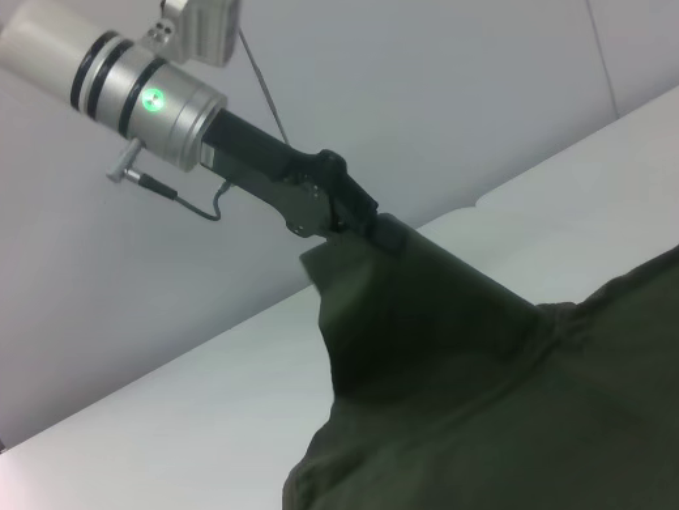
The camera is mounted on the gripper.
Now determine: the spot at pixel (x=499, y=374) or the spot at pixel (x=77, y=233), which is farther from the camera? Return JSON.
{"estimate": "spot at pixel (x=77, y=233)"}
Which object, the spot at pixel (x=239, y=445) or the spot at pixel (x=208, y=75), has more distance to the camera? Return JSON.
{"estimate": "spot at pixel (x=208, y=75)"}
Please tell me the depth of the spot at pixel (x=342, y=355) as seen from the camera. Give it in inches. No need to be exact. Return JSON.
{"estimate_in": 23}
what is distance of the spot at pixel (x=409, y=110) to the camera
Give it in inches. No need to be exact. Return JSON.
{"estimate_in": 35}
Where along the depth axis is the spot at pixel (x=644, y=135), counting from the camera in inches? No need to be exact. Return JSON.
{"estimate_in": 34}
